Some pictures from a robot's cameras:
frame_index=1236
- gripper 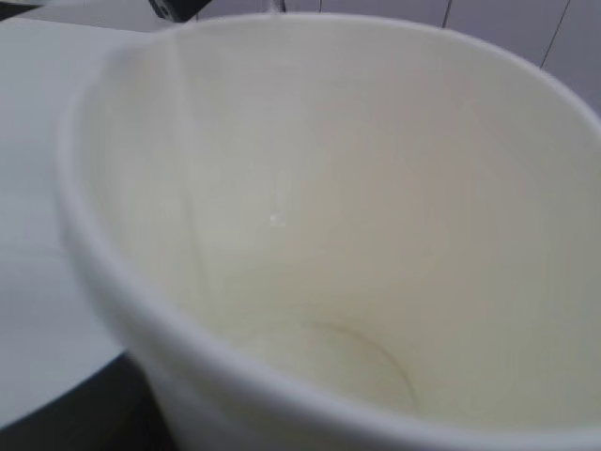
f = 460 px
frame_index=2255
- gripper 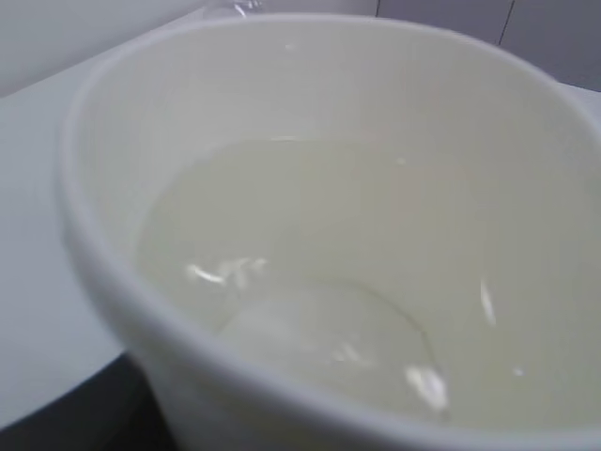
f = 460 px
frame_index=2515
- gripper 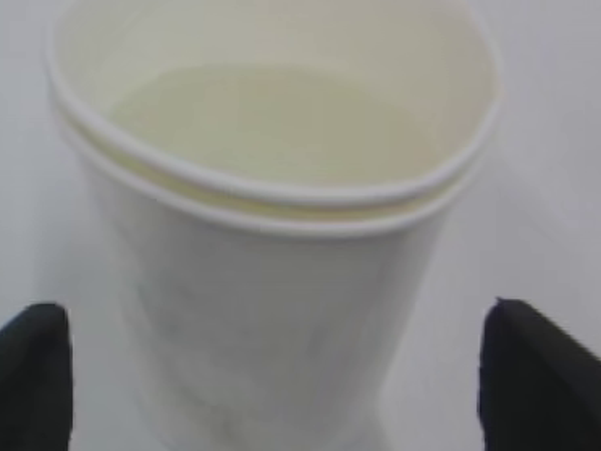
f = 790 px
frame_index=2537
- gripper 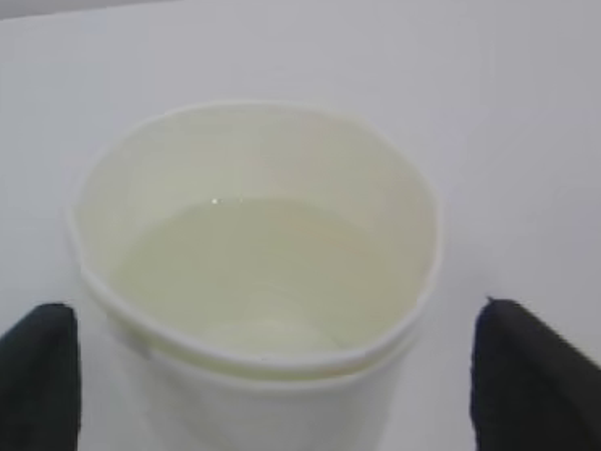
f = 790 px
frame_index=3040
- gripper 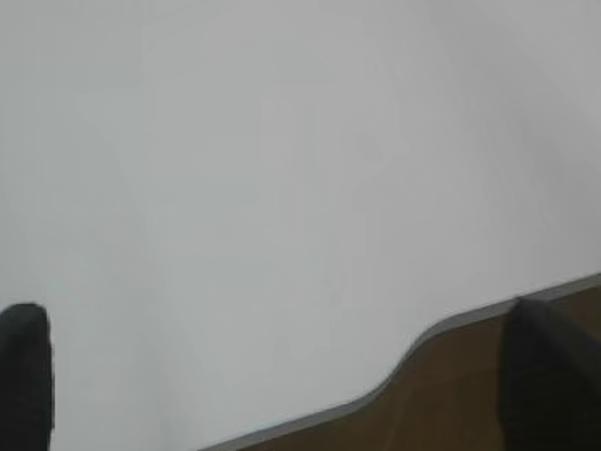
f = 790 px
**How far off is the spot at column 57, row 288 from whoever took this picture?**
38.5cm

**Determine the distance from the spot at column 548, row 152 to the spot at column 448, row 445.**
75.1cm

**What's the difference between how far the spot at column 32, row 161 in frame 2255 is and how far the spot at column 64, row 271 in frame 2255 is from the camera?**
9.0cm

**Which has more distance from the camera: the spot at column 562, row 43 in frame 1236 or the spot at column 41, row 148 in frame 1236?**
the spot at column 562, row 43 in frame 1236

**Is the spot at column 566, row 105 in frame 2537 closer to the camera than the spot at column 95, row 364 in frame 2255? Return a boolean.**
false

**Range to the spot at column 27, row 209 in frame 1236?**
34.9cm

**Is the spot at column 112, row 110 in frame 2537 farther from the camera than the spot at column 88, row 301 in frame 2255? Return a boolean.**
true

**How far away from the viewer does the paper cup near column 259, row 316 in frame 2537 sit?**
23.7cm

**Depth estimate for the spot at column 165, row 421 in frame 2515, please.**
16.8cm

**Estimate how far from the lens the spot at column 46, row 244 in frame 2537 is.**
26.8cm

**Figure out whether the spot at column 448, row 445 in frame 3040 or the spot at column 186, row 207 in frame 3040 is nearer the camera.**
the spot at column 186, row 207 in frame 3040

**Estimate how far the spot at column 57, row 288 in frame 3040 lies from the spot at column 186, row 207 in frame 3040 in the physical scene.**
7.7cm

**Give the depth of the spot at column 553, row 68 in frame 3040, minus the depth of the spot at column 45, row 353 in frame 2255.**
23.9cm

